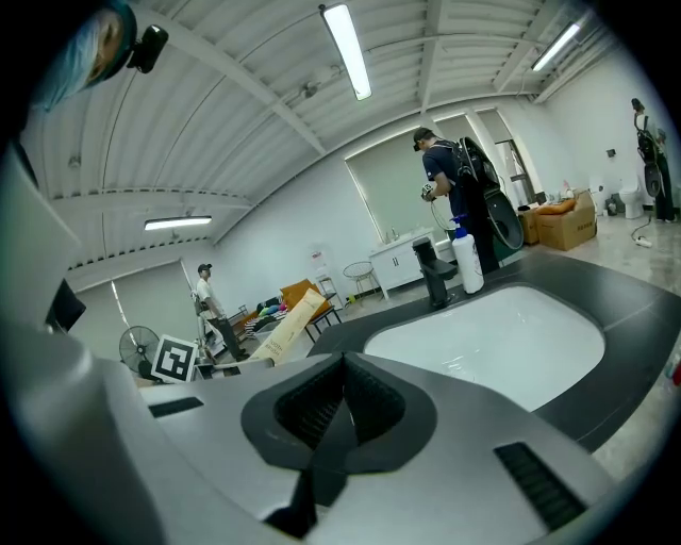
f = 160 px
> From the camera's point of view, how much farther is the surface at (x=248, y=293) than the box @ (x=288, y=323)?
Around 3.50 metres deeper.
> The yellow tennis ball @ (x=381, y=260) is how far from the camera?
The camera can't see the yellow tennis ball from here.
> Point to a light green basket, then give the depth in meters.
I can't find the light green basket in this picture.
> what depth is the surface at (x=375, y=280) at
Its depth is about 2.96 metres.
